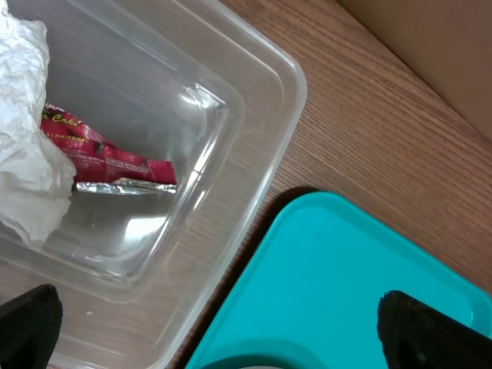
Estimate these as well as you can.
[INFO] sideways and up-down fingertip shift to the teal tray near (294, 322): 6.9 centimeters to the right; 17.9 centimeters down
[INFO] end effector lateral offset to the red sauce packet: 7.0 centimeters to the left
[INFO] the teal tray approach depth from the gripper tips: 15.2 centimeters
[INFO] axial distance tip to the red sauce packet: 12.8 centimeters
